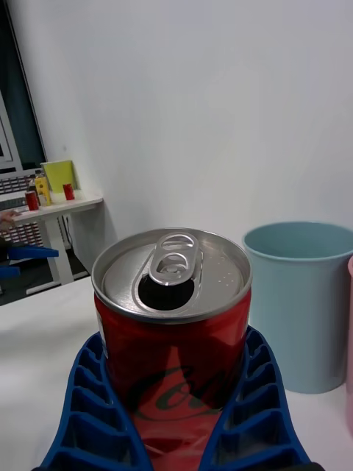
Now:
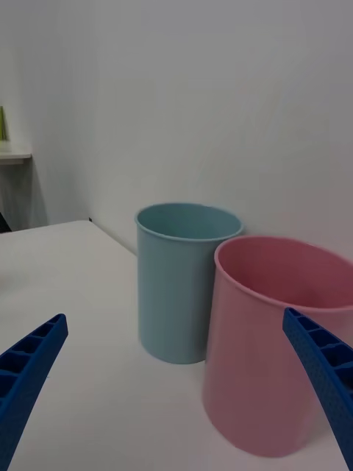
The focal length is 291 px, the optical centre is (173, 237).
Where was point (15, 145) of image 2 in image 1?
[87, 192]
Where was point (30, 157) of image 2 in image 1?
[102, 201]
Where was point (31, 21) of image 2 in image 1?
[94, 84]
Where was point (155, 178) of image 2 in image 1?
[240, 200]
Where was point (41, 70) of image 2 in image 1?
[107, 122]
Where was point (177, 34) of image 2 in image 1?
[249, 59]
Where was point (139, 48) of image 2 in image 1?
[207, 81]
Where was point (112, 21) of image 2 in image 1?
[175, 64]
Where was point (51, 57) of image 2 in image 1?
[115, 109]
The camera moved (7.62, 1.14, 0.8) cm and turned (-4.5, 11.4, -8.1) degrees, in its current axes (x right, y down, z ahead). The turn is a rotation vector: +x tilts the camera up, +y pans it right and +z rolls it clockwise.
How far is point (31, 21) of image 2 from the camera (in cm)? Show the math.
In image 1: (94, 84)
Lens distortion: too large to triangulate
Estimated depth: about 112.1 cm
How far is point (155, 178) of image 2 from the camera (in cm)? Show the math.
In image 1: (240, 200)
Lens distortion: small
Corrected for the turn = (240, 200) rotated by (4.5, -11.4, 8.1) degrees = (188, 183)
Disparity in x = 188 - 155 = 33 px
Pixels from centre = 188 - 173 = 15 px
Depth = (focal length * move right - pixels from centre * move ahead) / disparity = (291 * 7.62 - 15 * 0.8) / 33 = (2217.42 - 12) / 33 = 2205.42 / 33 = 66.8 cm
